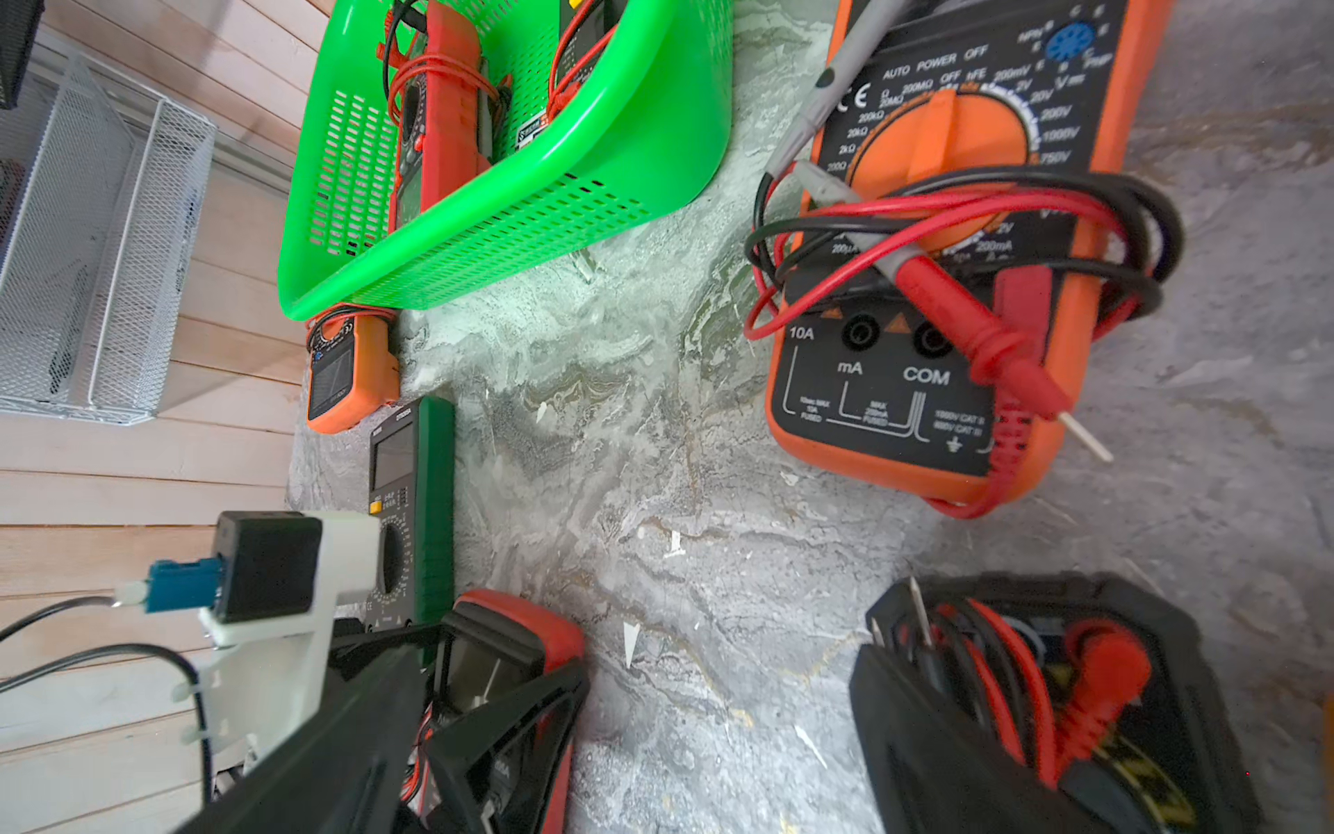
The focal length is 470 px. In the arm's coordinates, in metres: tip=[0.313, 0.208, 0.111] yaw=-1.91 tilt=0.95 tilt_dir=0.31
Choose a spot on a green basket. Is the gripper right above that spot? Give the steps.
Green basket: at (627, 158)
Where the gripper would land: (820, 616)
Error right in the picture ≈ -0.041 m
Error up in the picture ≈ 0.164 m
Picture right, in the arm's axes = (cos(yaw), sin(yaw)) = (cos(-1.91), sin(-1.91)) = (-0.333, -0.943)
Picture up, in the arm's axes = (-sin(yaw), cos(yaw)) = (0.943, -0.333)
Move = error right × picture right + error up × picture up = -0.041 × (-0.333, -0.943) + 0.164 × (0.943, -0.333) = (0.168, -0.016) m
Target = tip + move = (0.313, 0.208) + (0.168, -0.016) = (0.481, 0.192) m
Distance to move = √(0.168² + (-0.016)²) = 0.169 m
Lined up (within 0.02 m)? 0.169 ≥ 0.02, so no
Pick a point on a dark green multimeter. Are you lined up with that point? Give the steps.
Dark green multimeter: at (410, 598)
Where the gripper would land: (820, 616)
Error right in the picture ≈ -0.252 m
Error up in the picture ≈ -0.011 m, ignoring height (the point only appears above the landing spot because of the viewpoint)
Picture right, in the arm's axes = (cos(yaw), sin(yaw)) = (cos(-1.91), sin(-1.91)) = (-0.333, -0.943)
Picture up, in the arm's axes = (-sin(yaw), cos(yaw)) = (0.943, -0.333)
Move = error right × picture right + error up × picture up = -0.252 × (-0.333, -0.943) + (-0.011) × (0.943, -0.333) = (0.074, 0.241) m
Target = tip + move = (0.313, 0.208) + (0.074, 0.241) = (0.387, 0.449) m
Distance to move = √(0.074² + 0.241²) = 0.252 m
Lined up (within 0.02 m)? 0.252 ≥ 0.02, so no
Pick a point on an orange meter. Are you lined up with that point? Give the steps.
Orange meter: at (998, 82)
Where the gripper would land: (820, 616)
Error right in the picture ≈ 0.074 m
Error up in the picture ≈ 0.135 m
Picture right, in the arm's axes = (cos(yaw), sin(yaw)) = (cos(-1.91), sin(-1.91)) = (-0.333, -0.943)
Picture up, in the arm's axes = (-sin(yaw), cos(yaw)) = (0.943, -0.333)
Move = error right × picture right + error up × picture up = 0.074 × (-0.333, -0.943) + 0.135 × (0.943, -0.333) = (0.103, -0.115) m
Target = tip + move = (0.313, 0.208) + (0.103, -0.115) = (0.416, 0.093) m
Distance to move = √(0.103² + (-0.115)²) = 0.154 m
Lined up (within 0.02 m)? 0.154 ≥ 0.02, so no
